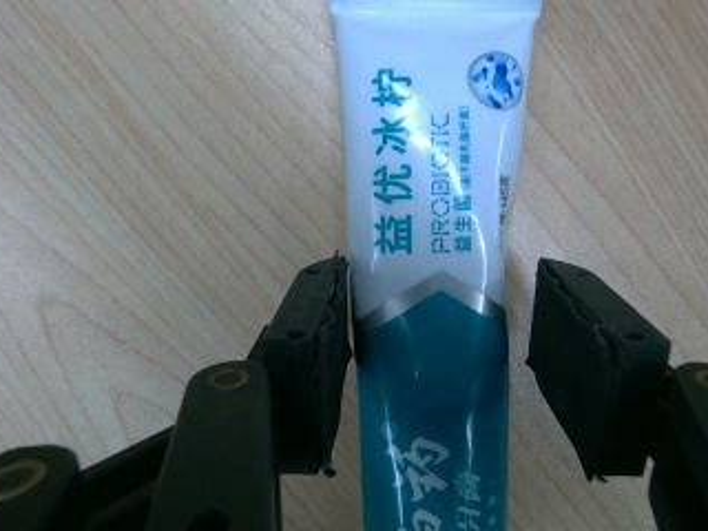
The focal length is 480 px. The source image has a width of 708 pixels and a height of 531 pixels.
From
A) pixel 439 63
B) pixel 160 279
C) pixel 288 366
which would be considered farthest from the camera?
pixel 160 279

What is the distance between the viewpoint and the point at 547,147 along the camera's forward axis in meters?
0.111

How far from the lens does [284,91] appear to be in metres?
0.113

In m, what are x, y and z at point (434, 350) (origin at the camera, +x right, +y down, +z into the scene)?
(0.016, 0.017, 0.094)

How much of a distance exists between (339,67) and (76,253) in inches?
2.98

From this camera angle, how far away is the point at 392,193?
0.099 m

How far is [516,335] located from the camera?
0.382 ft

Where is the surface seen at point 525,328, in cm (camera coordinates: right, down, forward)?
(4.3, 1.6, 11.5)

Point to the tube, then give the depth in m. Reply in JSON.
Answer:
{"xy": [434, 222], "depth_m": 0.097}

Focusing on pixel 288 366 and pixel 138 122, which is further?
pixel 138 122

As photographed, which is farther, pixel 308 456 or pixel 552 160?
pixel 552 160

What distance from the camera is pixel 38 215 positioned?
11.9 cm

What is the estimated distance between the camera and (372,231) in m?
0.098

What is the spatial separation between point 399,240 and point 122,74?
0.246ft

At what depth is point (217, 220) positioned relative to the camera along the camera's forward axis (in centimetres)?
11.7

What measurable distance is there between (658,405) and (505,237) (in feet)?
0.133

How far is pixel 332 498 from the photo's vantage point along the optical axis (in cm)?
12.3

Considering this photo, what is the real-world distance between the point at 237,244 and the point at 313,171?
0.082ft
